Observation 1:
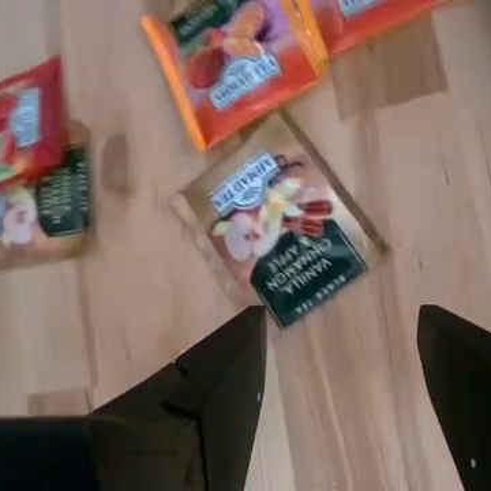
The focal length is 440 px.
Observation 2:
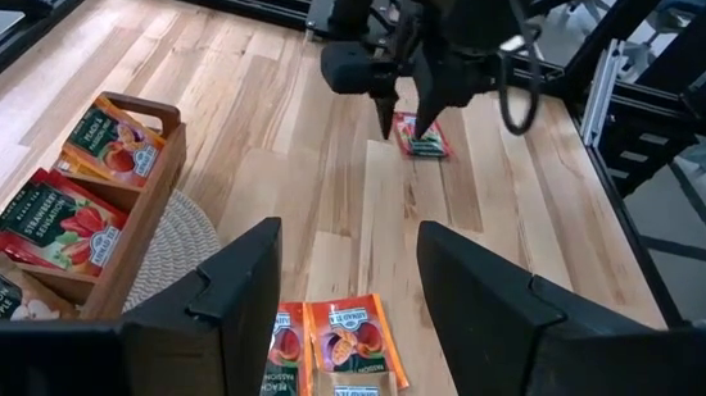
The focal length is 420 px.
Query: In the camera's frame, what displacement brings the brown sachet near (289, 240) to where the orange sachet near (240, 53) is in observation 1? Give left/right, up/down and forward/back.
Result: Left: 22 millimeters, up: 81 millimeters, forward: 10 millimeters.
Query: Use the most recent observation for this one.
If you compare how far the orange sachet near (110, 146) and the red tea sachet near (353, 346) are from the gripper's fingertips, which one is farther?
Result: The orange sachet.
